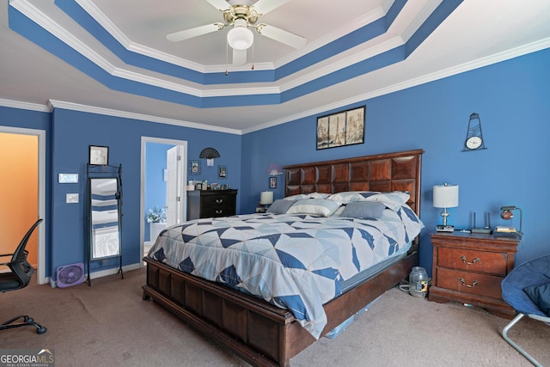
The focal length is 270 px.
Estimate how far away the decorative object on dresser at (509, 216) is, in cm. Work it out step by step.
Edge pixels: (501, 206), (521, 240)
True size ≈ 37.6 cm
Size in the image = √((521 − 501)² + (240 − 206)²) = 39 px
Depth = focal length × true size ÷ size in the image = 270 × 37.6 ÷ 39 = 260.3 cm
